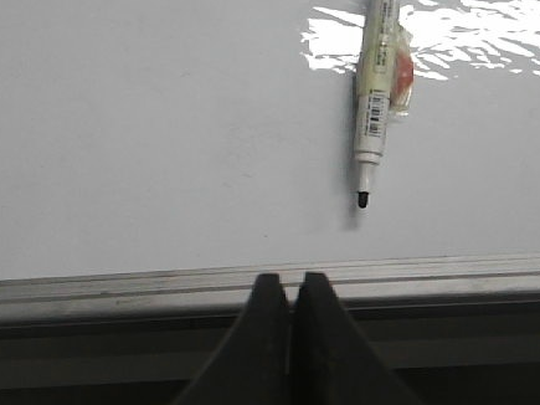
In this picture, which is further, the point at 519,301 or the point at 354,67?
the point at 354,67

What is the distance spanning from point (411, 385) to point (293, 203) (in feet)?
0.452

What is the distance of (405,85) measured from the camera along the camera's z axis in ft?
1.018

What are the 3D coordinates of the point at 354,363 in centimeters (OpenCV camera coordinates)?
(1.1, 2.1, 8.4)

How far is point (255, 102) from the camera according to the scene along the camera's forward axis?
320 millimetres

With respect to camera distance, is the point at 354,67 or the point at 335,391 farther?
the point at 354,67

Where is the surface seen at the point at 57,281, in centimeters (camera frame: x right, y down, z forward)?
(-10.0, 3.7, 30.0)

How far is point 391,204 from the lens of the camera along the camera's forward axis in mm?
307

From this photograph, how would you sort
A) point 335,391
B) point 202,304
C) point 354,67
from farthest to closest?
point 354,67 > point 202,304 > point 335,391

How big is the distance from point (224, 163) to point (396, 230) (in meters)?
0.093

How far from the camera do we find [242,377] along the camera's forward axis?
80mm

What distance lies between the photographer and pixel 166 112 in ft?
1.048

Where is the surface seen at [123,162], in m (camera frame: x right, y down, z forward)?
(-0.075, -0.021, 0.314)

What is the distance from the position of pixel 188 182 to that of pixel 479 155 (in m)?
0.150

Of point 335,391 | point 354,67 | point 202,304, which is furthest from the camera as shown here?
point 354,67

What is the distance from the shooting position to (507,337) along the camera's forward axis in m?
0.317

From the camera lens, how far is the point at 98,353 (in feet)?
1.024

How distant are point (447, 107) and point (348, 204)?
0.248ft

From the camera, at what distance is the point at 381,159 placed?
31.2 centimetres

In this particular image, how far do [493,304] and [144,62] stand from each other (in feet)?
0.705

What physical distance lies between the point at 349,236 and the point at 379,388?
0.227 m

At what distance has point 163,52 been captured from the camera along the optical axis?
12.86 inches

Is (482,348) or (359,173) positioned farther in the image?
(482,348)
